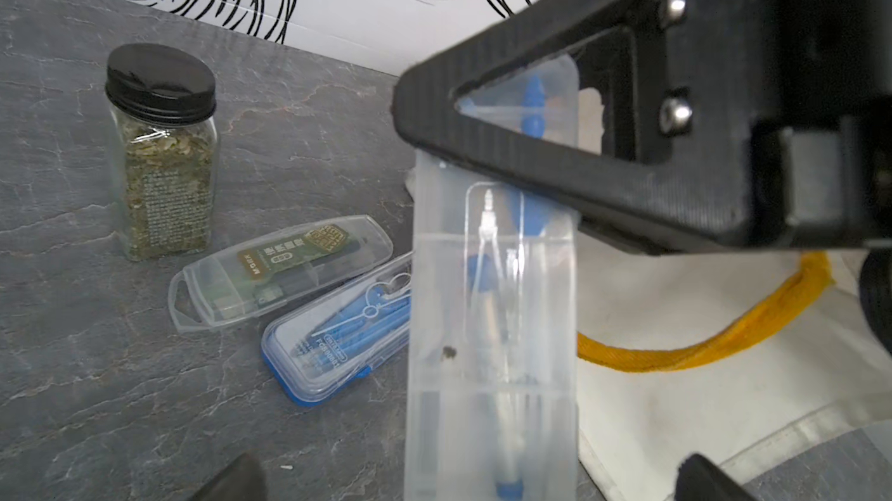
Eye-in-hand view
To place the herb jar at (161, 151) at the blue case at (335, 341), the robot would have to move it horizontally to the right in the image.
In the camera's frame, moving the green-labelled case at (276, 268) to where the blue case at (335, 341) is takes 39 millimeters right, 38 millimeters down and 12 millimeters back.
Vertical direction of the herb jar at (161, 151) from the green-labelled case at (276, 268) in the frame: up
